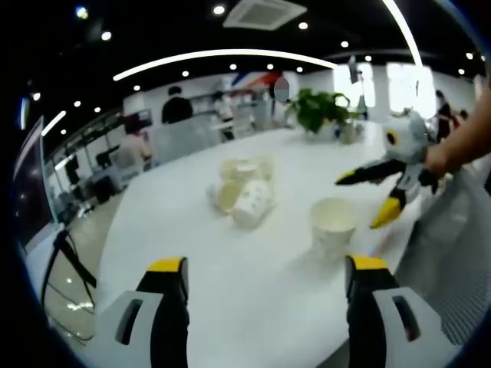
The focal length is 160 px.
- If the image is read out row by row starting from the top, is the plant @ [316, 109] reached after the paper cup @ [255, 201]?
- no
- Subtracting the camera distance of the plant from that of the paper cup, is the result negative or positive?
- negative
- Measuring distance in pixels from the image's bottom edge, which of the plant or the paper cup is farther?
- the plant
